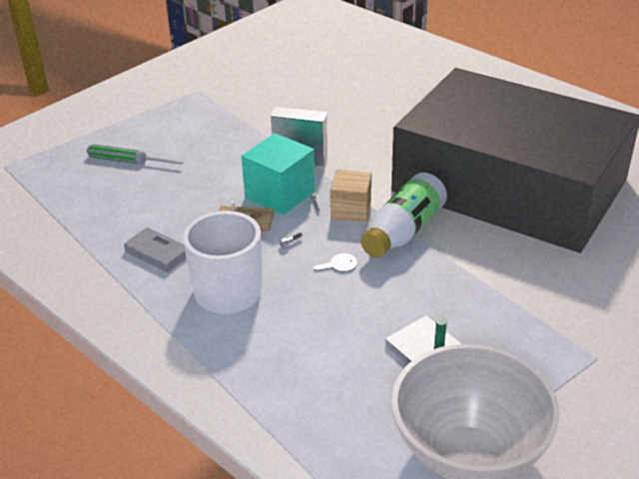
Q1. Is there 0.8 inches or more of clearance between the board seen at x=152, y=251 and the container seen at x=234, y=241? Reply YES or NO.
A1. YES

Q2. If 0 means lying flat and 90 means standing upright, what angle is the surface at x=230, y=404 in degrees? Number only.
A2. 0

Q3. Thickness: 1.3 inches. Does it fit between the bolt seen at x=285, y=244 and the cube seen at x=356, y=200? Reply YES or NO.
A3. YES

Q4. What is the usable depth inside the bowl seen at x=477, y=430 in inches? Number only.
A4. 2.3

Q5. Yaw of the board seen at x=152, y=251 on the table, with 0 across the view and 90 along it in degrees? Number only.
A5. 35

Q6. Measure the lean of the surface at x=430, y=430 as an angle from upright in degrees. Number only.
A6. 47

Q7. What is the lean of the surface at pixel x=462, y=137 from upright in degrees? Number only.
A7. 90

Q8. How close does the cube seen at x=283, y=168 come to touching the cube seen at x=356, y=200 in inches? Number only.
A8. 1.2

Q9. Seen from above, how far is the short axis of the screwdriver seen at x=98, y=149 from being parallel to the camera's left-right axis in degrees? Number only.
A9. 74

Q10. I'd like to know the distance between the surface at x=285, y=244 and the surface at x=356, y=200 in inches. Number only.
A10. 3.8

